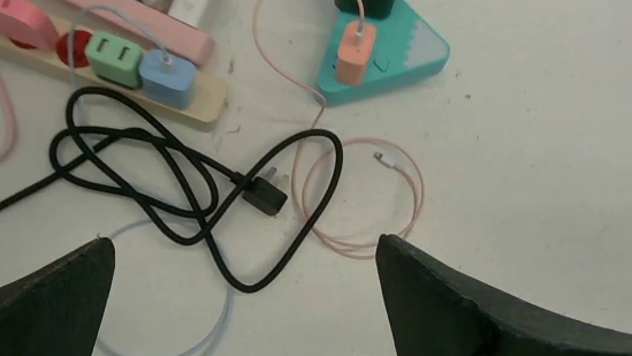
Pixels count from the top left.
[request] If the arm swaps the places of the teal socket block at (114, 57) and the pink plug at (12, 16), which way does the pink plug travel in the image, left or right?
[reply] Right.
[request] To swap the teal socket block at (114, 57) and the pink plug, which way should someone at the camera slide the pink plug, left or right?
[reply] Right.
